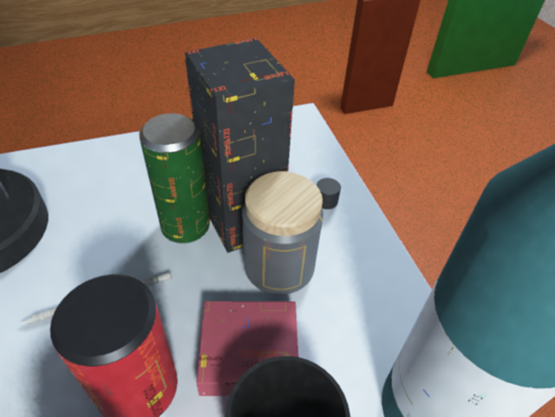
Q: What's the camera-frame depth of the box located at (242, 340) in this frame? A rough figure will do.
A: Approximately 39 centimeters.
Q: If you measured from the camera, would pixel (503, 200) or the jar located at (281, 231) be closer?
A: Pixel (503, 200).
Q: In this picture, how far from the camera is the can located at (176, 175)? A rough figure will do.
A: Approximately 41 centimeters.
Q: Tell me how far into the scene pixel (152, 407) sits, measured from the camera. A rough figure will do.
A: Approximately 35 centimeters.
